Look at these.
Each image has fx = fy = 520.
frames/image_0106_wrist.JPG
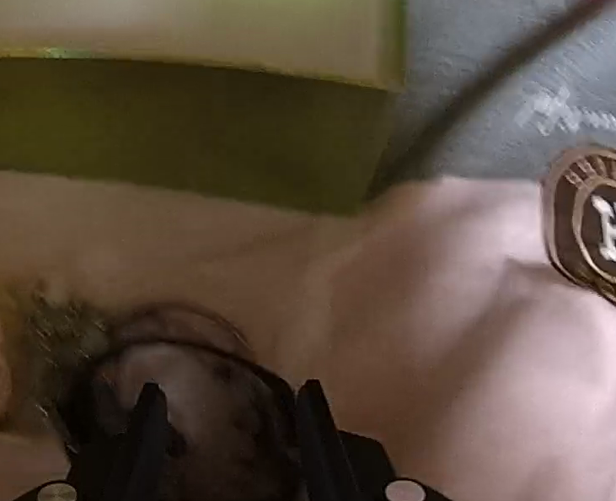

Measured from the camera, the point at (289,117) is 133 mm away.
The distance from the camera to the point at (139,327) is 159 mm.
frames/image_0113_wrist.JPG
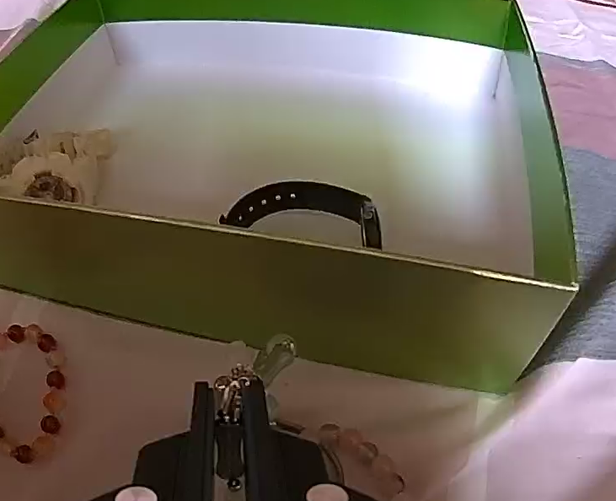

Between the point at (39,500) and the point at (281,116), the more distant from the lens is the point at (281,116).
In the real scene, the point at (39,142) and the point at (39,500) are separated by 195 mm, point to point.
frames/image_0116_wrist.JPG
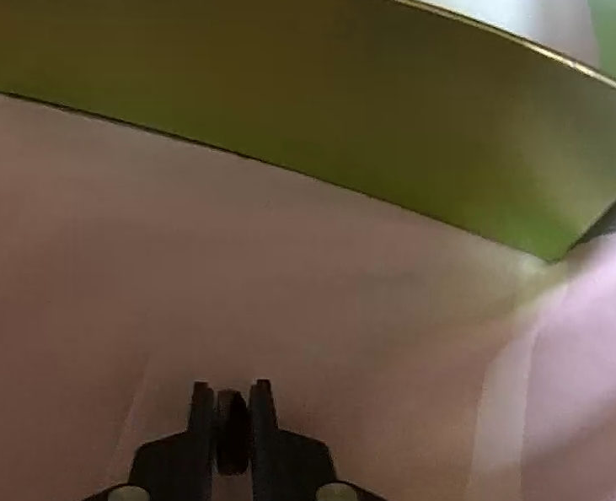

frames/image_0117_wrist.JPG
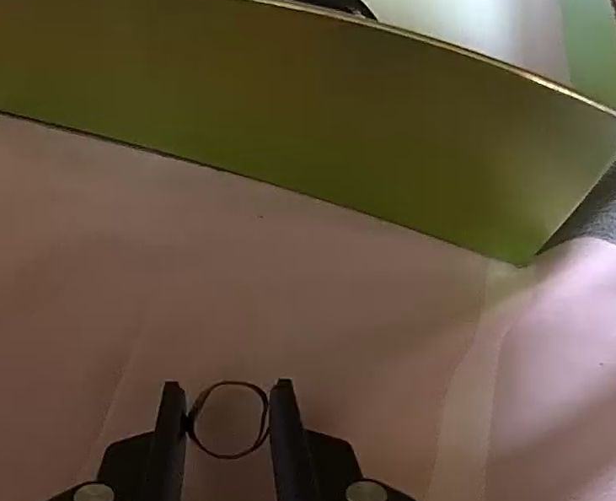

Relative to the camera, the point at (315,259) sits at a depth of 159 mm.
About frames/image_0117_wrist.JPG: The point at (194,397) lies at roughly 136 mm from the camera.
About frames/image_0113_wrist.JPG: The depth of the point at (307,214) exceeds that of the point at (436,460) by 76 mm.
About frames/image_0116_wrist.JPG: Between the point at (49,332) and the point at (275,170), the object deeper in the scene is the point at (275,170).
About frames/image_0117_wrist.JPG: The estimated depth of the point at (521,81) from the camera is 104 mm.
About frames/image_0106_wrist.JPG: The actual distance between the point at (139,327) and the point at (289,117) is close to 82 mm.
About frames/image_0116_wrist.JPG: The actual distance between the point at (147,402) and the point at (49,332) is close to 36 mm.
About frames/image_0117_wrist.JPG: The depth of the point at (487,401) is 142 mm.
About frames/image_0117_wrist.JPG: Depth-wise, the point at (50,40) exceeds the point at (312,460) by 43 mm.
